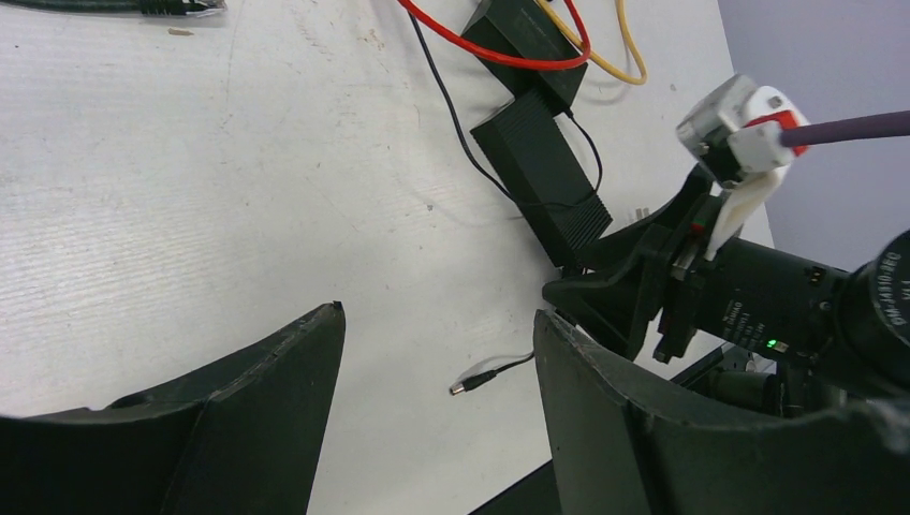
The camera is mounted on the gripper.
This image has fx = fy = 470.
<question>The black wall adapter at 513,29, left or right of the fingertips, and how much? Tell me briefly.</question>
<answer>Should be 0.050 meters to the right.</answer>
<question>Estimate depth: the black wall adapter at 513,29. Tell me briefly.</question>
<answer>It's about 0.365 meters away.</answer>
